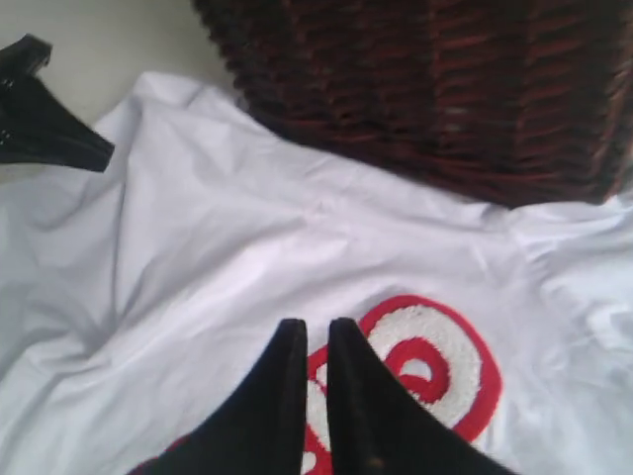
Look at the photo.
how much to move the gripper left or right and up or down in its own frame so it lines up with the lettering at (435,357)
Go 0.069 metres to the right and 0.097 metres down.
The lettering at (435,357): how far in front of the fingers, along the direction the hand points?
0.133 metres ahead.
